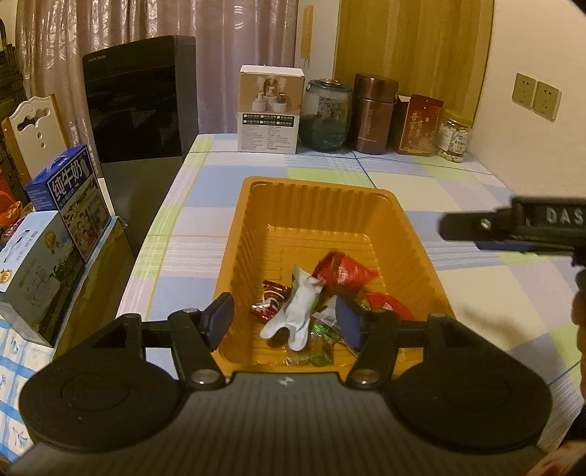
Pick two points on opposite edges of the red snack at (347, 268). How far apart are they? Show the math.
Real span ≈ 3.1 cm
Endpoints: (339, 285), (353, 259)
Span in pixels = √((353 − 339)² + (285 − 259)²) = 30 px
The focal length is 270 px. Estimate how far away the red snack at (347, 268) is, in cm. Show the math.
Depth = focal length × real span / span in pixels = 270 × 3.1 / 30 = 27.9 cm
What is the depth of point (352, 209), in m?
0.382
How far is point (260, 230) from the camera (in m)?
0.369
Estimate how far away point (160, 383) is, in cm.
5.3
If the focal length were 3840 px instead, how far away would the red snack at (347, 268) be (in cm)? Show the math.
Depth = focal length × real span / span in pixels = 3840 × 3.1 / 30 = 396.8 cm
